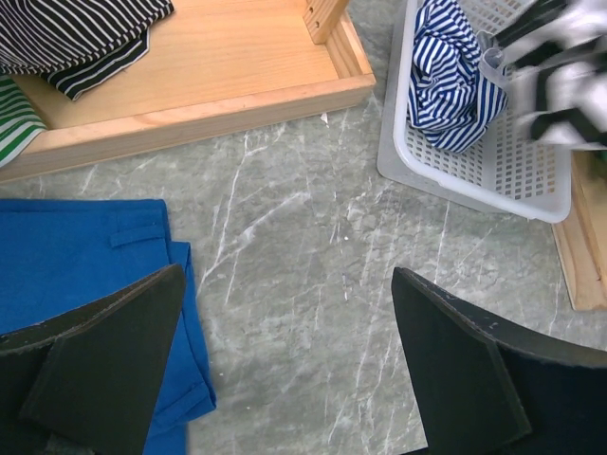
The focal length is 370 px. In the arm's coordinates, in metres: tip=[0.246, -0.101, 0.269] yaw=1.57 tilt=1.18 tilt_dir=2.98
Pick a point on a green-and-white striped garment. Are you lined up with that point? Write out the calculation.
Green-and-white striped garment: at (22, 125)
Spot straight below the gripper: (201, 308)
Error right in the picture ≈ -0.168 m
Error up in the picture ≈ 0.141 m
Picture right, in the arm's axes = (cos(yaw), sin(yaw)) = (cos(1.57), sin(1.57)) = (0.001, 1.000)
Picture up, in the arm's axes = (-sin(yaw), cos(yaw)) = (-1.000, 0.001)
Move = error right · picture right + error up · picture up = -0.168 · (0.001, 1.000) + 0.141 · (-1.000, 0.001) = (-0.141, -0.168) m
New position = tip + move = (0.246, -0.101) + (-0.141, -0.168) = (0.105, -0.269) m
Length of the move = √((-0.141)² + (-0.168)²) = 0.219 m
Lined up (within 0.02 m)? 0.219 ≥ 0.02, so no
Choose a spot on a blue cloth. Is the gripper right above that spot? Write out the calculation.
Blue cloth: at (453, 101)
Spot straight below the gripper: (201, 308)
Error right in the picture ≈ 0.286 m
Error up in the picture ≈ 0.269 m
Picture right, in the arm's axes = (cos(yaw), sin(yaw)) = (cos(1.57), sin(1.57)) = (0.001, 1.000)
Picture up, in the arm's axes = (-sin(yaw), cos(yaw)) = (-1.000, 0.001)
Move = error right · picture right + error up · picture up = 0.286 · (0.001, 1.000) + 0.269 · (-1.000, 0.001) = (-0.269, 0.286) m
New position = tip + move = (0.246, -0.101) + (-0.269, 0.286) = (-0.023, 0.185) m
Length of the move = √((-0.269)² + 0.286²) = 0.393 m
Lined up (within 0.02 m)? 0.393 ≥ 0.02, so no
